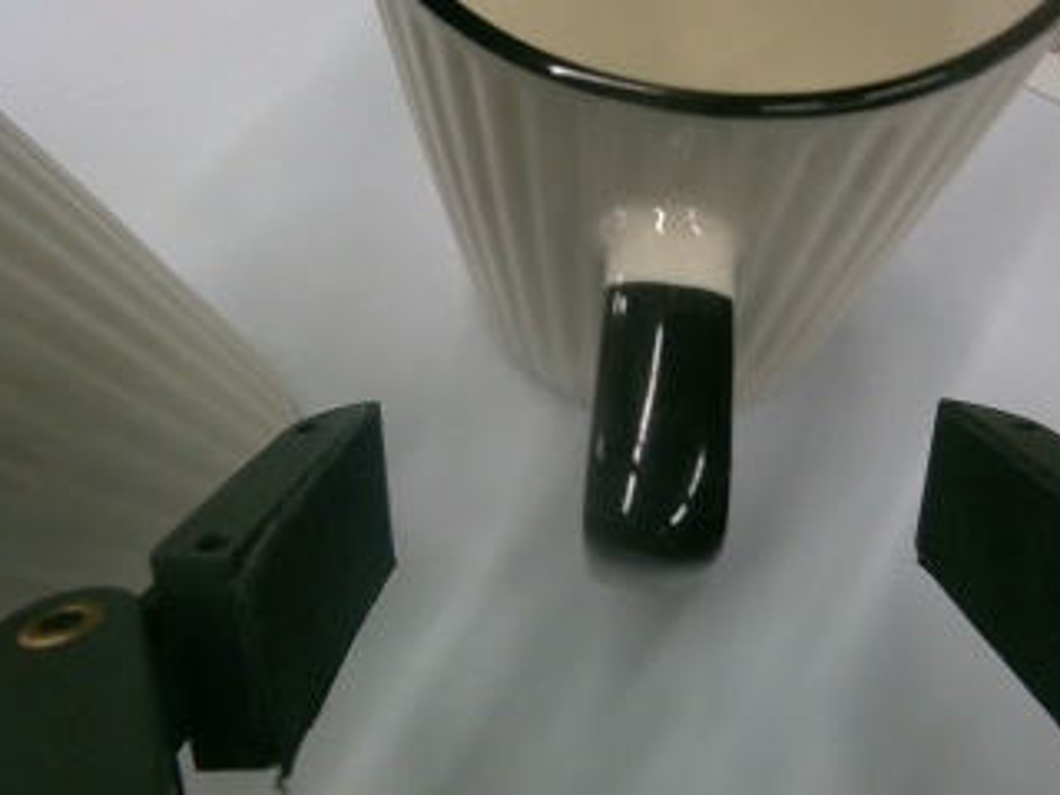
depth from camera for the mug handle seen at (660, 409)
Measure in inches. 2.8
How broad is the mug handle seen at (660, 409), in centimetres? 1.4
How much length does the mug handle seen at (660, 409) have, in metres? 0.038
